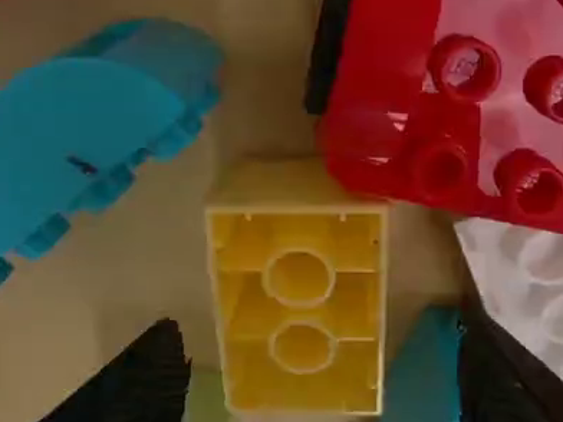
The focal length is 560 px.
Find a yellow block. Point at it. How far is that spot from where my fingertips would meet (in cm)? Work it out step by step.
Where the fingertips would meet: pixel (322, 345), depth ≈ 9.5 cm
Yellow block: pixel (299, 316), depth ≈ 10.6 cm
Ahead = object depth - fingertip depth = 10.6 - 9.5 = 1.1 cm
Right of the fingertips ≈ -0.4 cm
Down from the fingertips ≈ -0.1 cm
Distance = √(ahead² + right² + down²) = √(1.1² + (-0.4)² + (-0.1)²) = 1.2 cm
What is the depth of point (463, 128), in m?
0.088
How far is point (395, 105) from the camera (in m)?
0.080
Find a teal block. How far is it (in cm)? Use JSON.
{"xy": [418, 402], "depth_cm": 11.6}
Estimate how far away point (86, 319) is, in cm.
13.7
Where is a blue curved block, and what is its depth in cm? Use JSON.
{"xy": [35, 151], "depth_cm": 8.6}
